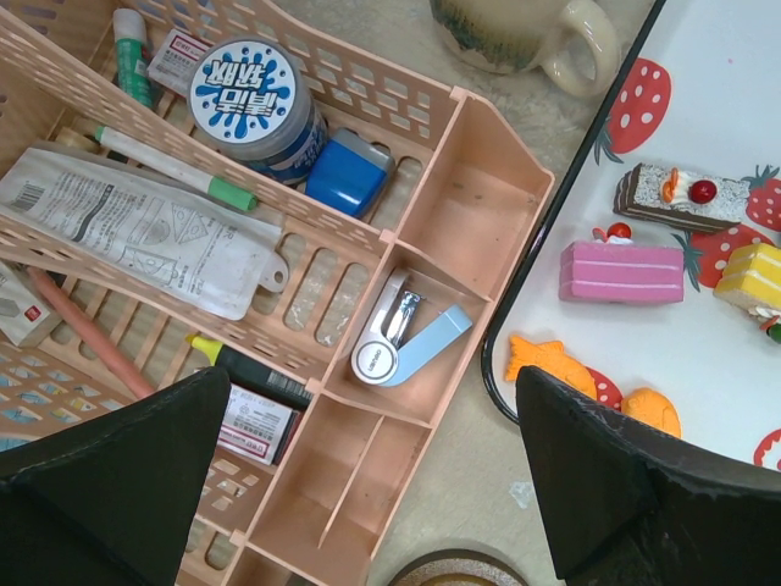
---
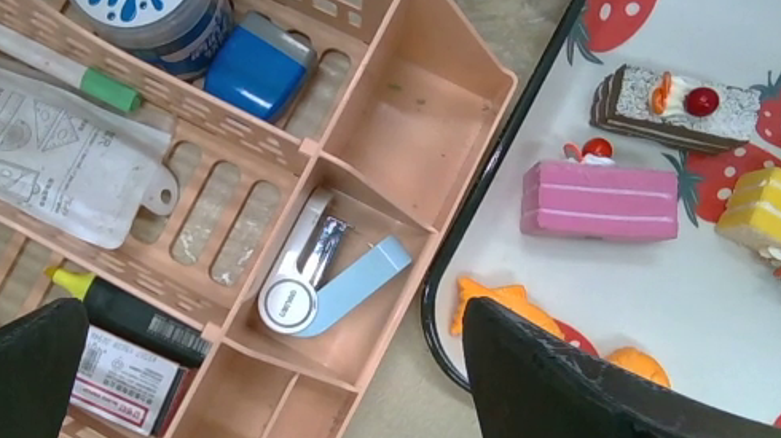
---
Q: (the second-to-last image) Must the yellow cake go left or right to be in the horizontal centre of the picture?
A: left
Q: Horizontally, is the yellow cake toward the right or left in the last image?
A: right
